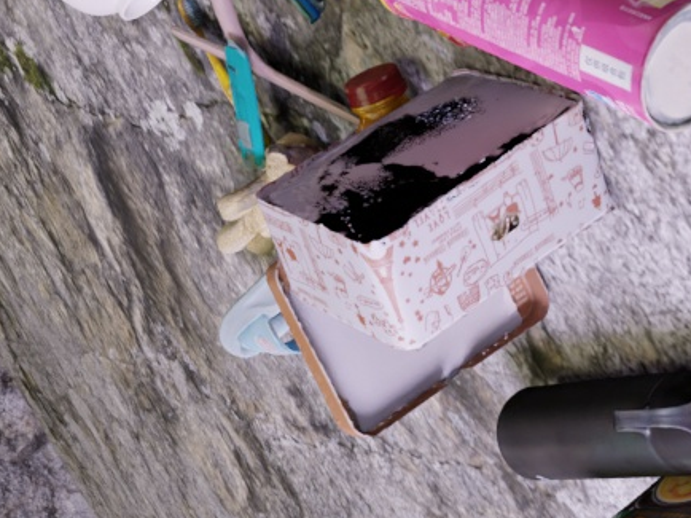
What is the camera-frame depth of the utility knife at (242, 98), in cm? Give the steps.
Opposite edges: (235, 45), (256, 167)
True size across the view ≈ 9.9 cm
Apparent size = sqrt((256 - 235)^2 + (167 - 45)^2) = 124 px
Focal length ≈ 1460 px
Distance from the camera = focal length * true size / apparent size = 1460 * 9.9 / 124 = 116.6 cm
